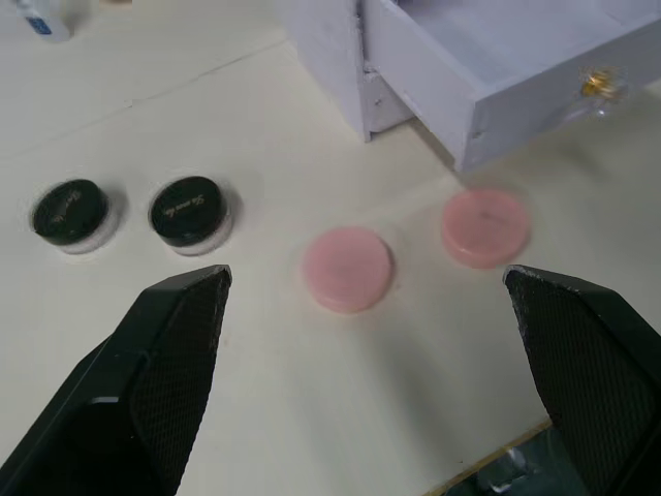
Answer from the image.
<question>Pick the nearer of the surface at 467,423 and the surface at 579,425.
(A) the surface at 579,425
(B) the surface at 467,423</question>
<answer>(A) the surface at 579,425</answer>
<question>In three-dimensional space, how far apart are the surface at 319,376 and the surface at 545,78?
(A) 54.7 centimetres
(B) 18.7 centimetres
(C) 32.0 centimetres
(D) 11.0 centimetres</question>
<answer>(B) 18.7 centimetres</answer>
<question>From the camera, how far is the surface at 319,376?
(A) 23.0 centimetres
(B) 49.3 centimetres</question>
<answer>(A) 23.0 centimetres</answer>
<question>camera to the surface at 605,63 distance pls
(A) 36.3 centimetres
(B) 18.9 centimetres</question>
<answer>(B) 18.9 centimetres</answer>
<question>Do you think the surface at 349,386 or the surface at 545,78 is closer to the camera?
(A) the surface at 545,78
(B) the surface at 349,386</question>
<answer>(A) the surface at 545,78</answer>
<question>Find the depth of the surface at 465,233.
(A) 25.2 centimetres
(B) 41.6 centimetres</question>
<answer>(A) 25.2 centimetres</answer>
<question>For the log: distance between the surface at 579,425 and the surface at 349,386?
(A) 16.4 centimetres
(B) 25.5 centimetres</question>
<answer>(A) 16.4 centimetres</answer>
